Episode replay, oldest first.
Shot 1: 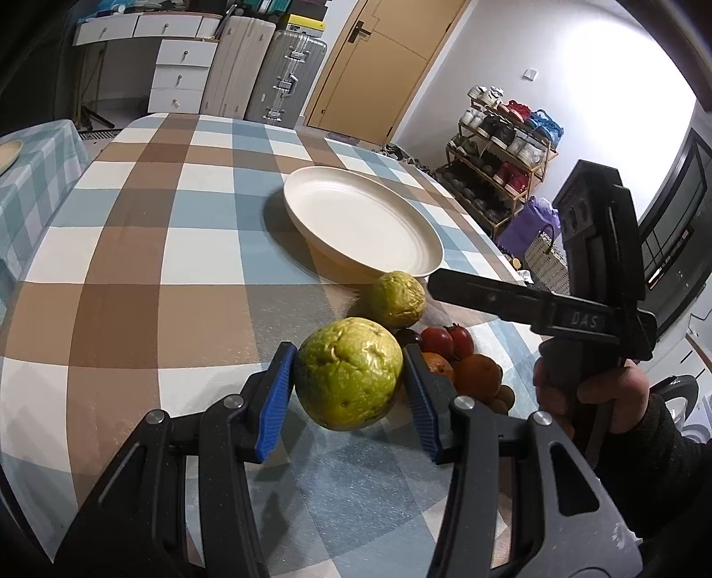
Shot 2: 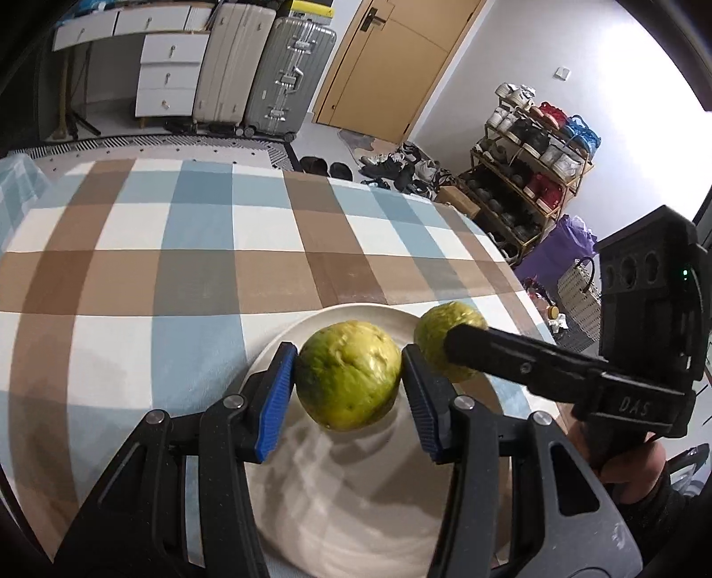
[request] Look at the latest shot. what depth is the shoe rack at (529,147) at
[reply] 128.5 cm
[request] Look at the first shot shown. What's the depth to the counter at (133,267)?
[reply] 17.8 cm
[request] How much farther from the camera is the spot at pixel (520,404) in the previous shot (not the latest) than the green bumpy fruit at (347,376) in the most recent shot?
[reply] 15.5 cm
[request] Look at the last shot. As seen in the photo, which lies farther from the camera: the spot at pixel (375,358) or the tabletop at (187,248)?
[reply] the tabletop at (187,248)
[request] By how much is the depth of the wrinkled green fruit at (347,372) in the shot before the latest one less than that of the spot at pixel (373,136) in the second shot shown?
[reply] 275.0 cm
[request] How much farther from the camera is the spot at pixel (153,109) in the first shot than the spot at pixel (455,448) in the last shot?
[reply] 120.9 cm
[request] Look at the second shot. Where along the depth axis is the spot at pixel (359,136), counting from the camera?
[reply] 264.3 cm
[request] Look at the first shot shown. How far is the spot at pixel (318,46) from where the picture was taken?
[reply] 142.5 cm
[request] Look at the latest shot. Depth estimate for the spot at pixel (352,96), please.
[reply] 237.5 cm
